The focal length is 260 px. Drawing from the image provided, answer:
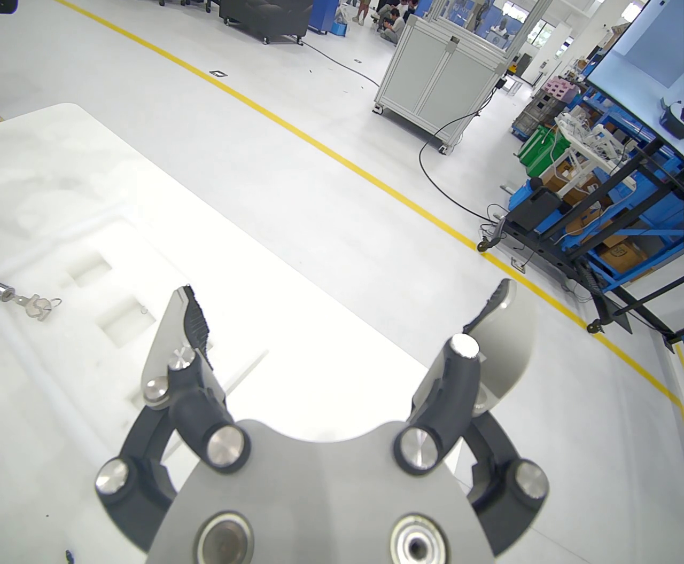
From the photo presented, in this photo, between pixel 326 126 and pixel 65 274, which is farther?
pixel 326 126

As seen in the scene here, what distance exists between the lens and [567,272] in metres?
1.791

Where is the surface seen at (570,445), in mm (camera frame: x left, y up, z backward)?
(-1140, -820, -1085)

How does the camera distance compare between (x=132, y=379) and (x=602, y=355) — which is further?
(x=602, y=355)

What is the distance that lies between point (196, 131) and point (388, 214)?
1.268m

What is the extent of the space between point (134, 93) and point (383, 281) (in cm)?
194.1

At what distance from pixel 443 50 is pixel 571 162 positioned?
59.57 inches

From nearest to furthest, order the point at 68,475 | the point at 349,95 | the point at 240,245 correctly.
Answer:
the point at 68,475
the point at 240,245
the point at 349,95

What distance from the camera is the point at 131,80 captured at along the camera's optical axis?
5.281ft

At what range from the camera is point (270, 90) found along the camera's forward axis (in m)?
2.081

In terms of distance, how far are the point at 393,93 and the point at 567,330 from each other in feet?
8.085

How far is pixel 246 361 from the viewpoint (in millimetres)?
304

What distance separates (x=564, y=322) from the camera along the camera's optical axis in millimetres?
1609

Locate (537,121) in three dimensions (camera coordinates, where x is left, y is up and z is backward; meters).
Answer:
(-3.372, 2.461, -3.849)

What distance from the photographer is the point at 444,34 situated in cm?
198.6

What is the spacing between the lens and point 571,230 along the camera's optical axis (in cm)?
192.5

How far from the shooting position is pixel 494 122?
4228mm

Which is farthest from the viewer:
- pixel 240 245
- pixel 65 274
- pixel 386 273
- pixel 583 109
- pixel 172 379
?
pixel 583 109

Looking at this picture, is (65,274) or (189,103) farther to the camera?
(189,103)

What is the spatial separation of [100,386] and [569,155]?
335.5cm

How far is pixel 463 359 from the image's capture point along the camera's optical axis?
0.234ft

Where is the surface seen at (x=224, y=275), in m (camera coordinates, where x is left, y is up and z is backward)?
(0.165, -0.004, -0.395)

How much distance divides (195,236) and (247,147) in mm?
1380
